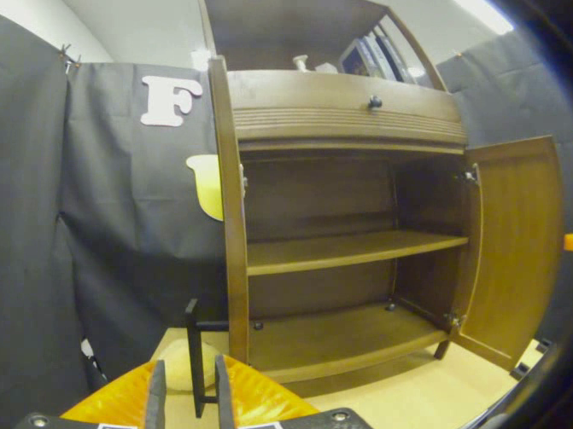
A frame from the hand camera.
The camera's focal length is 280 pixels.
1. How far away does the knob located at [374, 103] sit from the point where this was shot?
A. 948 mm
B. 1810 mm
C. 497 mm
C.
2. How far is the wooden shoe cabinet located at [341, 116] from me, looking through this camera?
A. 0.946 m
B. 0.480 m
B.
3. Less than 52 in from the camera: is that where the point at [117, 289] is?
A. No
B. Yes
B.
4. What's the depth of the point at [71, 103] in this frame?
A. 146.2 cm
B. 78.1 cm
B.
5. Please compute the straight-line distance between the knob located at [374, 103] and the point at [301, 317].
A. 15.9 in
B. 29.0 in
B.
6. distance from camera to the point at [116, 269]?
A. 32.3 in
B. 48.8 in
A.
